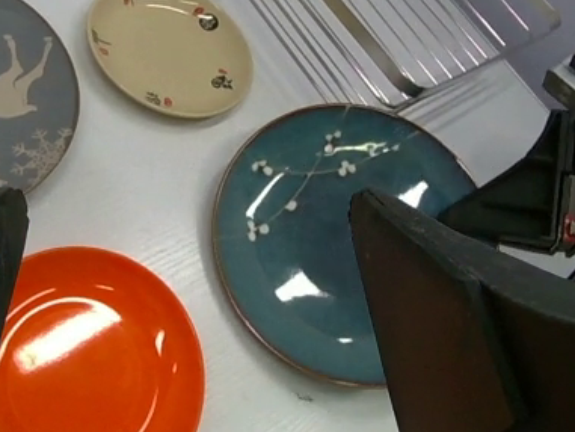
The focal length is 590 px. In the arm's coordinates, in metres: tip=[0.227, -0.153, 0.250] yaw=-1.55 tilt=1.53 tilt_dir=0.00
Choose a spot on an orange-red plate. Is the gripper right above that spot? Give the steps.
Orange-red plate: at (86, 378)
Spot straight below the gripper: (32, 397)
Offset right in the picture ~ 0.029 m
Offset up in the picture ~ 0.013 m
Picture right, in the arm's axes = (cos(yaw), sin(yaw)) = (cos(-1.55), sin(-1.55)) = (0.021, -1.000)
Picture up, in the arm's axes = (-sin(yaw), cos(yaw)) = (1.000, 0.021)
Move = offset right * picture right + offset up * picture up = 0.029 * (0.021, -1.000) + 0.013 * (1.000, 0.021) = (0.014, -0.029) m
New position = tip + move = (0.227, -0.153) + (0.014, -0.029) = (0.241, -0.182) m
Distance to move = sqrt(0.014**2 + (-0.029)**2) = 0.032 m
Lined up (within 0.02 m)? 0.032 >= 0.02, so no
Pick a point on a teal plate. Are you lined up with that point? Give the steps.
Teal plate: at (328, 227)
Spot straight below the gripper: (32, 397)
Offset right in the picture ~ 0.196 m
Offset up in the picture ~ 0.131 m
Picture right, in the arm's axes = (cos(yaw), sin(yaw)) = (cos(-1.55), sin(-1.55)) = (0.021, -1.000)
Picture up, in the arm's axes = (-sin(yaw), cos(yaw)) = (1.000, 0.021)
Move = offset right * picture right + offset up * picture up = 0.196 * (0.021, -1.000) + 0.131 * (1.000, 0.021) = (0.135, -0.193) m
New position = tip + move = (0.227, -0.153) + (0.135, -0.193) = (0.362, -0.346) m
Distance to move = sqrt(0.135**2 + (-0.193)**2) = 0.236 m
Lined up (within 0.02 m)? 0.236 >= 0.02, so no
